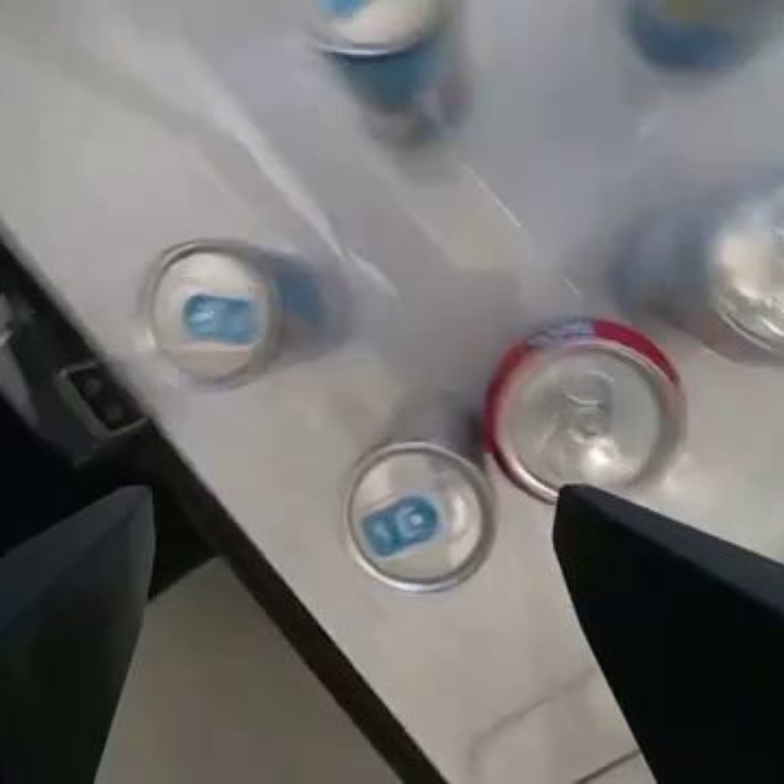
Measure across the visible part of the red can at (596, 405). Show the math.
Actual span ≈ 8.9 cm
Opposite edges: (486, 425), (681, 390)
Apparent span = √((681 − 486)² + (425 − 390)²) = 198 px
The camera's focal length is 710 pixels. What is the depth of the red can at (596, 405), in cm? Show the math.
Distance from the camera = focal length × actual span / apparent span = 710 × 8.9 / 198 = 31.9 cm
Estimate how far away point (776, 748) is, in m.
0.064
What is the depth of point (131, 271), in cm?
38.7
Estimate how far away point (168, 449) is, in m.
0.394
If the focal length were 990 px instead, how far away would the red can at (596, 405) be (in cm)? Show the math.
Distance from the camera = focal length × actual span / apparent span = 990 × 8.9 / 198 = 44.5 cm
